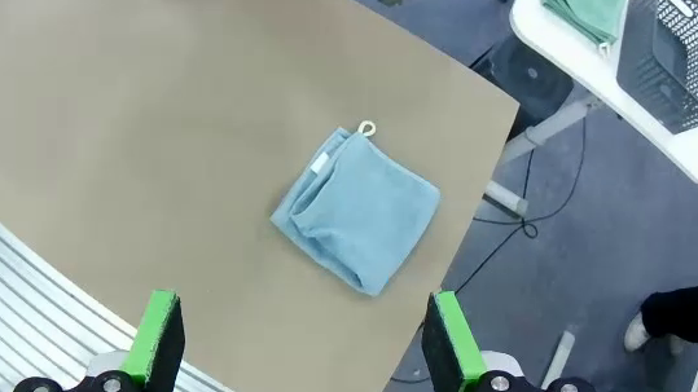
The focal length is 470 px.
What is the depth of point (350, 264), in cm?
58.8
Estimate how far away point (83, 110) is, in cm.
63.6
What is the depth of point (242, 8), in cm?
70.9
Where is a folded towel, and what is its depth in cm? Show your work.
Position in the image: (358, 224)
Opposite edges: (304, 170), (411, 250)
Size in the image = √((411 - 304)² + (250 - 170)²) = 134 px
Actual size ≈ 18.1 cm
Distance = focal length × actual size / size in the image = 470 × 18.1 / 134 = 63.5 cm
